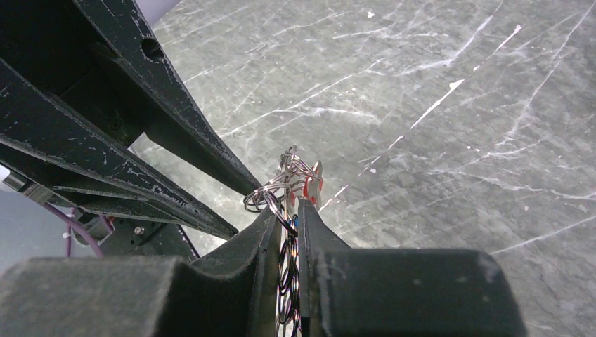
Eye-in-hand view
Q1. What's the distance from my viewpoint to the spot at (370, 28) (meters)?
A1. 0.474 m

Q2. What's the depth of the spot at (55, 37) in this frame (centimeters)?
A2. 11.0 cm

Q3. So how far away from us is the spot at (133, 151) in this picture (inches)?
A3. 20.0 in

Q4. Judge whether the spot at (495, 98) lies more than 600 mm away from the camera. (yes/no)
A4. No

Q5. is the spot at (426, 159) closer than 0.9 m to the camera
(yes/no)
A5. Yes

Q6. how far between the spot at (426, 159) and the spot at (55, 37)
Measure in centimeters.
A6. 37.7 cm

